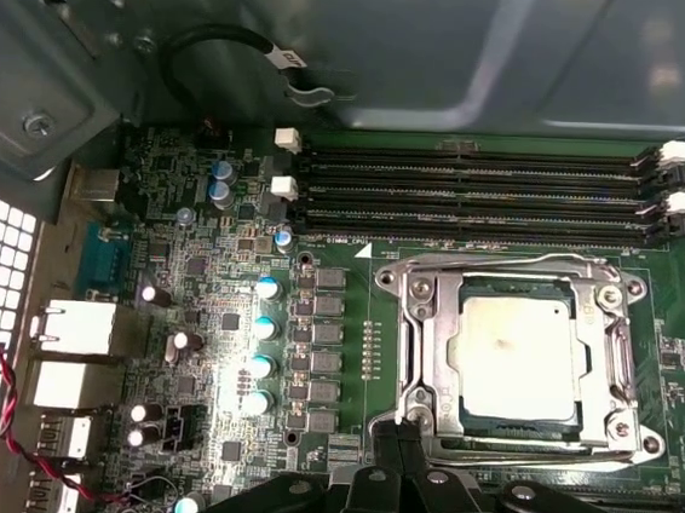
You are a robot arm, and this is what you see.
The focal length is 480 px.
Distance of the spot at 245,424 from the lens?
174 mm

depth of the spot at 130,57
153 mm

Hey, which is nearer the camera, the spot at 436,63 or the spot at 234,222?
the spot at 436,63

